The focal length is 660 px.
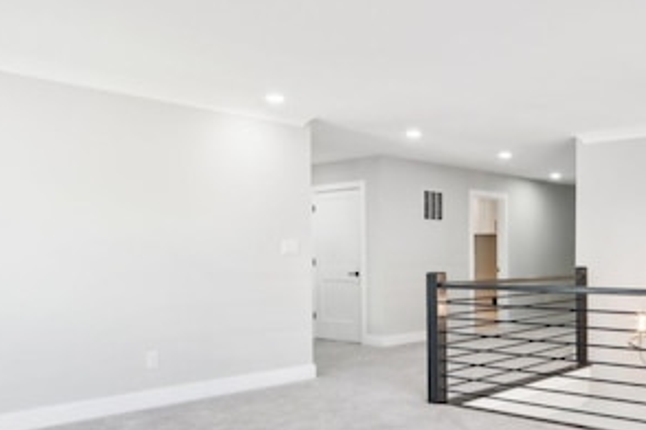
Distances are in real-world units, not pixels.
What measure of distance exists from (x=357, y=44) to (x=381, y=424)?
241cm

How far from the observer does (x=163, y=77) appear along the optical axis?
4888 millimetres

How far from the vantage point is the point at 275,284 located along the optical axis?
19.5 ft

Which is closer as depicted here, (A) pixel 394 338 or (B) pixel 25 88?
(B) pixel 25 88

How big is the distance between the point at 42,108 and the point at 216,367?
2.29 m

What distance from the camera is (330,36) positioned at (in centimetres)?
383

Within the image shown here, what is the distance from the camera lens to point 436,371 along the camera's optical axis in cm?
478

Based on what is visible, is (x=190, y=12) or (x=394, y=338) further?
(x=394, y=338)

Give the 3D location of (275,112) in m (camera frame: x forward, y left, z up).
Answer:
(5.86, 0.35, 0.86)

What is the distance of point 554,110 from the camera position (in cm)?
546

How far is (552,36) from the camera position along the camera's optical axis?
3.64m

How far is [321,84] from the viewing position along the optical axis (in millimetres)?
4882

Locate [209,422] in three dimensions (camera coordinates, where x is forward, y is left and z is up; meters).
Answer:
(4.63, 0.73, -1.42)

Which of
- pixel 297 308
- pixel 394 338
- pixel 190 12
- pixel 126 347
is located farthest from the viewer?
pixel 394 338

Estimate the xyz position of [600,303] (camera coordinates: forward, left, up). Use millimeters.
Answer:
(6446, -2898, -924)

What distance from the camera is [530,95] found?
4.97 meters

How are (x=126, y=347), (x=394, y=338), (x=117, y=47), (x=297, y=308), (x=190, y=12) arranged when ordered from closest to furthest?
(x=190, y=12) < (x=117, y=47) < (x=126, y=347) < (x=297, y=308) < (x=394, y=338)

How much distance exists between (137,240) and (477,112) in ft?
9.56

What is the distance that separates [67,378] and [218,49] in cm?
248

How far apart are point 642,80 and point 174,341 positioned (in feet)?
13.2

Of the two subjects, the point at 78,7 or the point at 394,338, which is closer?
the point at 78,7

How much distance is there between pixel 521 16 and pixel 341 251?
17.5 ft

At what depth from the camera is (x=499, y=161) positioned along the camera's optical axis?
332 inches
